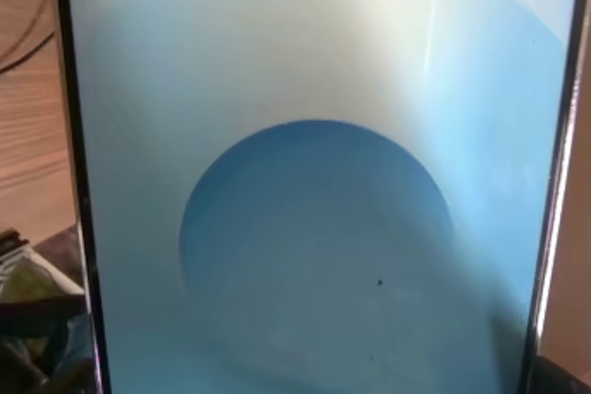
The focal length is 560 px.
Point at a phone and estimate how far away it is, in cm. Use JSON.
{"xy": [320, 64], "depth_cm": 7.8}
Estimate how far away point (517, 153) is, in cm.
8.1
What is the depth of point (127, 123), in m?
0.081
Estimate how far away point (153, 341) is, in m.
0.091
